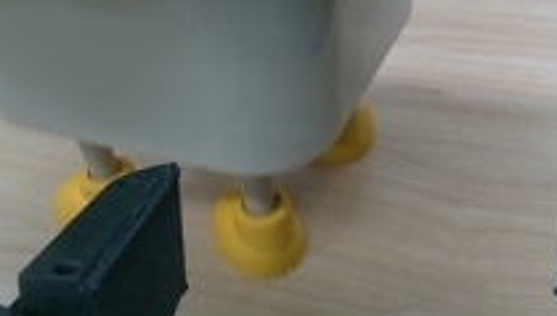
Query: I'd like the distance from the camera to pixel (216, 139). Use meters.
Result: 0.171
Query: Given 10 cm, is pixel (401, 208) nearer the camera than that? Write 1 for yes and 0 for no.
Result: 0
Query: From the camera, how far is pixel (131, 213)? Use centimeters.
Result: 8.5
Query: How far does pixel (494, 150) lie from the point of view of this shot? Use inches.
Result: 11.1
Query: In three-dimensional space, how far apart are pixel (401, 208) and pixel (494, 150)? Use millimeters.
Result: 63
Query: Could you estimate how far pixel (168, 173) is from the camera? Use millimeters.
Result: 98
